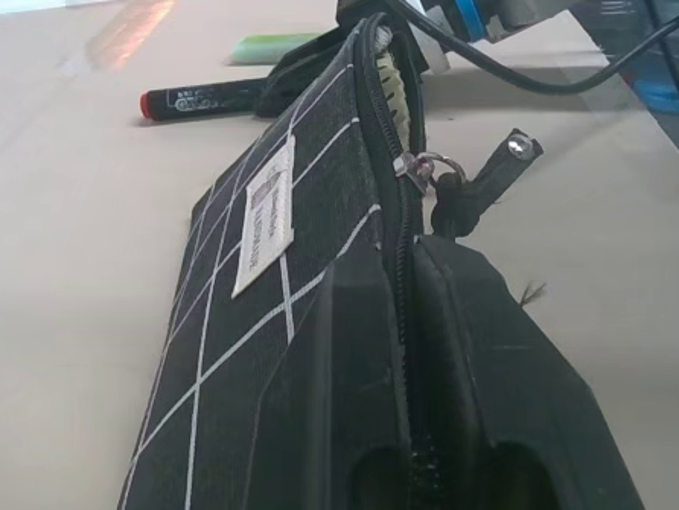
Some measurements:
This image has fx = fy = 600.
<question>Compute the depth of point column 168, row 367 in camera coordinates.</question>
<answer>Somewhere near 6.9 inches.</answer>
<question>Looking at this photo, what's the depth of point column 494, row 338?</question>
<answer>Around 2.7 inches.</answer>
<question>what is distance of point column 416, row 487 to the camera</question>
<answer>About 2.6 inches.</answer>
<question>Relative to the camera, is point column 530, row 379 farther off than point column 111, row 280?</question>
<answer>no</answer>
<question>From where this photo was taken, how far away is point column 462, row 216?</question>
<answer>The camera is 5.6 inches from point column 462, row 216.</answer>
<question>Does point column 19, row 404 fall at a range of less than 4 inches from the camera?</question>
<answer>no</answer>
